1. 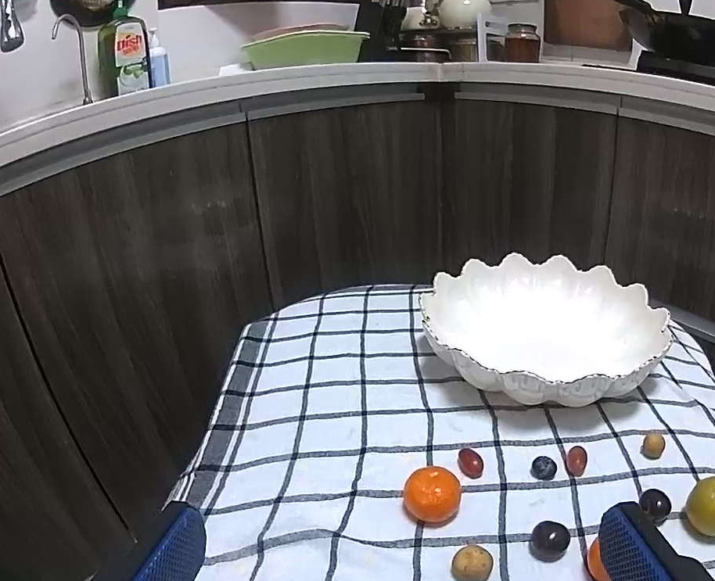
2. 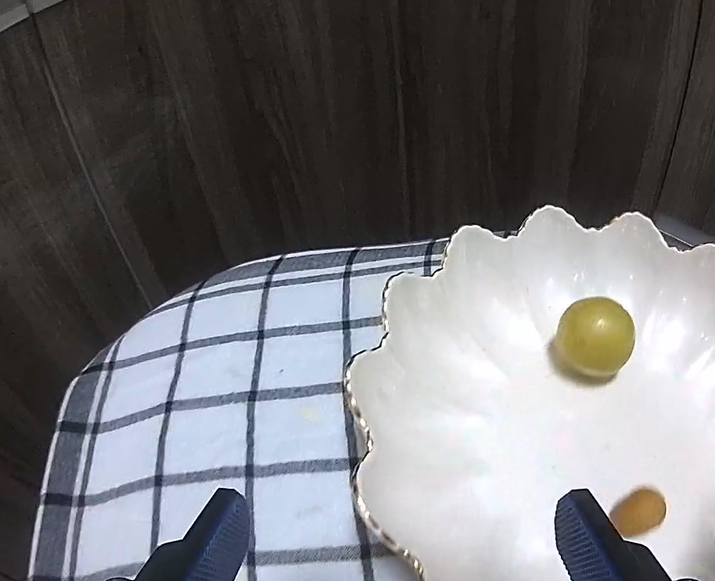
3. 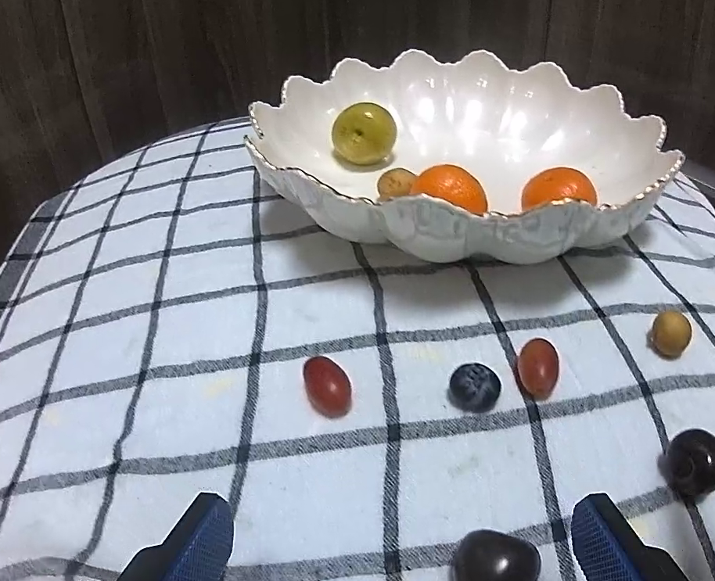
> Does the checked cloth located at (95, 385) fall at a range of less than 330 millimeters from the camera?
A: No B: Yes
B
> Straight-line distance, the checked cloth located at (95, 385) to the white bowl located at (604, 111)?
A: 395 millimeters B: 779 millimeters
A
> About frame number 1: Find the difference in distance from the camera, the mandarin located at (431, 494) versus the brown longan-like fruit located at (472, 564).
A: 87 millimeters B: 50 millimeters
B
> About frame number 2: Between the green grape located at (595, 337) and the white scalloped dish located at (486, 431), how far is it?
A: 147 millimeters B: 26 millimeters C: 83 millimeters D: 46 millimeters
C
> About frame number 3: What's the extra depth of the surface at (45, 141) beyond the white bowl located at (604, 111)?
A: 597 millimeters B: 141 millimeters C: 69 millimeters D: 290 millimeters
B
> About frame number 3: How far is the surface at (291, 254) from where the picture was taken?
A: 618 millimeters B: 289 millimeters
B
